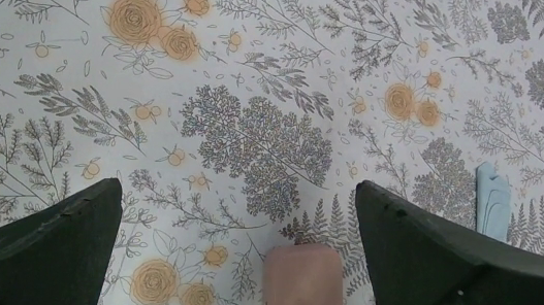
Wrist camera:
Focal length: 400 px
How far is the pink case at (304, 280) from me, looking through this camera, in centimeters? Answer in a sentence.
That's 35 cm.

Say whether the arm needs to shift left or right to align with the small light blue cloth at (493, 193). Tell me briefly.
Going by the photo, right.

The pink case - right of the hand or not?
yes

Tell me the distance from the viewpoint to the small light blue cloth. [centimeters] Tell me briefly.
Maybe 46 cm.

